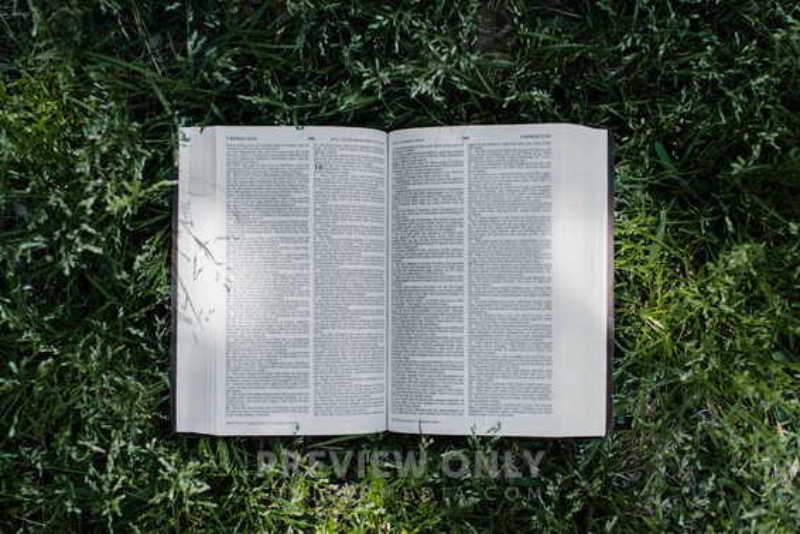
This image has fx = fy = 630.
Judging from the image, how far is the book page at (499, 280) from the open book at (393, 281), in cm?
7.2 cm

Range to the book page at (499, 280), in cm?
42.4 cm

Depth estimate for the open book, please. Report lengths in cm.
42.7 cm

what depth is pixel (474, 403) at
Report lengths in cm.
42.7 cm

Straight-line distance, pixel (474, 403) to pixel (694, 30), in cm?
29.8 cm

